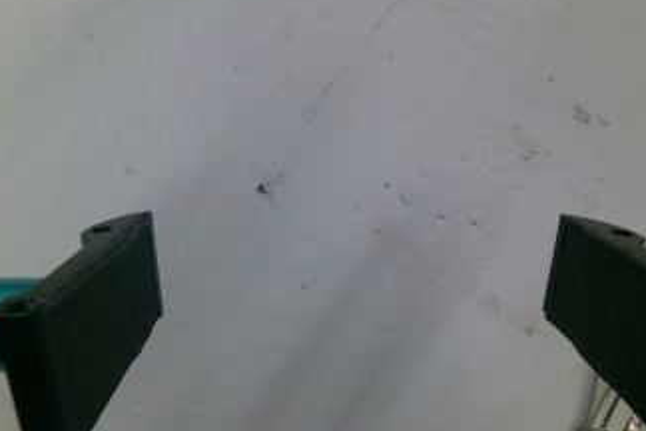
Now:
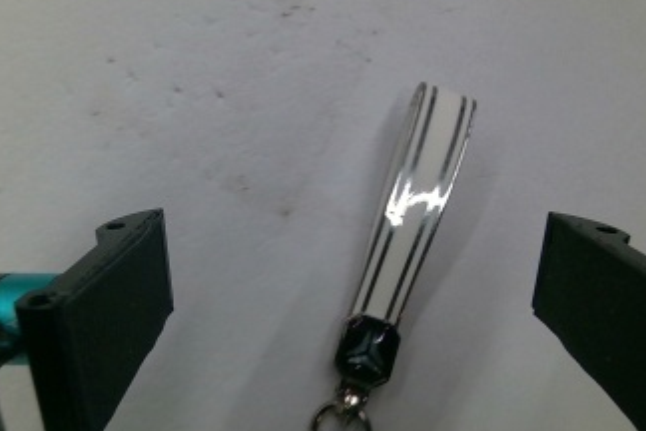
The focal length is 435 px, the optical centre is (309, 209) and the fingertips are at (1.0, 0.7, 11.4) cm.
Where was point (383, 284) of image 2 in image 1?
[623, 406]
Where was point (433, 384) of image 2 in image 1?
out of view
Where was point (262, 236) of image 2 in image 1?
[511, 350]
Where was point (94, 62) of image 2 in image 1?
[374, 187]
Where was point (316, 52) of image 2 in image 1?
[551, 194]
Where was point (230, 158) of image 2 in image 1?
[485, 280]
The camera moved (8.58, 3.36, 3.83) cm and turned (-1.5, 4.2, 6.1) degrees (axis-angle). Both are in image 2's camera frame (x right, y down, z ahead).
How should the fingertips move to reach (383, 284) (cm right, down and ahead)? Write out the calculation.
In image 1: (623, 406)
Lens distortion: small
Corrected for the turn = (623, 406) rotated by (1.5, -4.2, -6.1) degrees = (591, 353)
Parallax in x = 591 - 383 = 208 px
Pixels from centre = 591 - 309 = 282 px
Depth = (focal length × move right - pixels from centre × move ahead) / parallax = (435 × 8.58 - 282 × 3.83) / 208 = (3732.3 - 1080.06) / 208 = 2652.24 / 208 = 12.8 cm
Right of the camera = (x - centre x) × depth / focal length = (383 - 309) × 12.8 / 435 = 2.2 cm
Down from the camera = (y - centre y) × depth / focal length = (284 - 209) × 12.8 / 435 = 2.2 cm
From the fingertips = (right, down, depth) - fingertips = (2.2, 2.2, 12.8) - (1.0, 0.7, 11.4) = (1.2, 1.5, 1.4) cm
Between the fingers? maybe
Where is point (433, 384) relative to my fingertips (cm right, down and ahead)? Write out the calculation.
In image 1: out of view, so can't triangulate
Depth ≈ 12.8 cm
Right of the camera = (x - centre x) × depth / focal length = (433 - 309) × 12.8 / 435 = 3.6 cm
Down from the camera = (y - centre y) × depth / focal length = (384 - 209) × 12.8 / 435 = 5.1 cm
From the fingertips = (right, down, depth) - fingertips = (3.6, 5.1, 12.8) - (1.0, 0.7, 11.4) = (2.6, 4.4, 1.4) cm
Between the fingers? no
